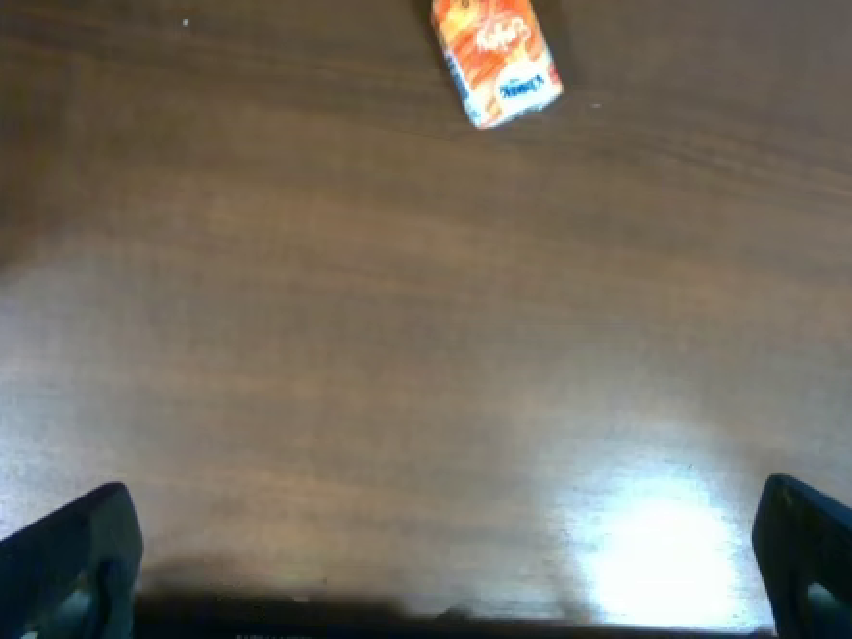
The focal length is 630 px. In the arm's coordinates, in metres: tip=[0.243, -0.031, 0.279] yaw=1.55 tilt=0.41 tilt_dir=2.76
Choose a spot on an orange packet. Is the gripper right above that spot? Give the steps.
Orange packet: pixel (499, 58)
Going straight down, the gripper lands at: (378, 312)
Gap right in the image ≈ 0.067 m
Gap up in the image ≈ 0.146 m
Image right, in the arm's axes = (cos(yaw), sin(yaw)) = (cos(1.55), sin(1.55)) = (0.021, 1.000)
Image up, in the arm's axes = (-sin(yaw), cos(yaw)) = (-1.000, 0.021)
Move = gap right × image right + gap up × image up = 0.067 × (0.021, 1.000) + 0.146 × (-1.000, 0.021) = (-0.145, 0.070) m
Goal = tip + move = (0.243, -0.031) + (-0.145, 0.070) = (0.098, 0.039) m
Length of the move = √((-0.145)² + 0.070²) = 0.161 m
Lined up (within 0.02 m)? 0.161 ≥ 0.02, so no
